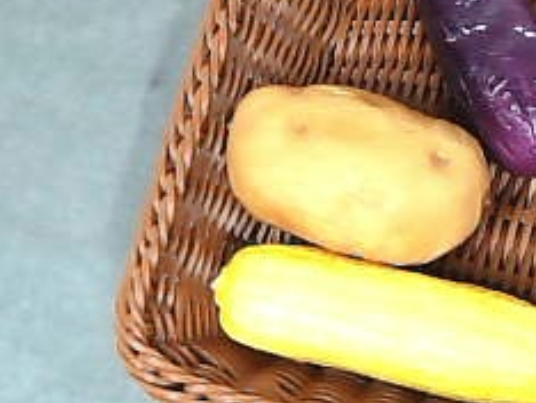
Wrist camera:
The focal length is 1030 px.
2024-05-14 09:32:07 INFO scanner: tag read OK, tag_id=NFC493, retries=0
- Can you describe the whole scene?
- A brown wicker basket sits on a pale blue-grey surface. Inside it are a tan, potato-like item, a long bright yellow item below it, and a glossy dark purple item at the upper right. The yellow and purple items are cut off by the edge of the picture.
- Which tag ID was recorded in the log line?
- NFC493
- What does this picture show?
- It shows a brown woven basket holding a potato-like item, a long yellow item and a shiny purple item, on a pale blue-grey surface.
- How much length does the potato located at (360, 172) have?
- 3.5in
